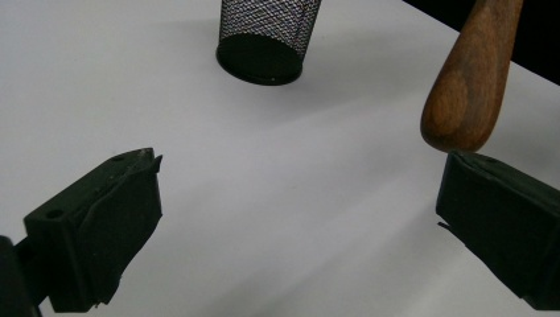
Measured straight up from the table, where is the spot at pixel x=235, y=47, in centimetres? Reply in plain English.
It's 2.3 cm up.
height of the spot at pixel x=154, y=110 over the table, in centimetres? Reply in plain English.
Its height is 0.0 cm.
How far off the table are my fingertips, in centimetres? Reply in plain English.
I'd estimate 6.2 cm.
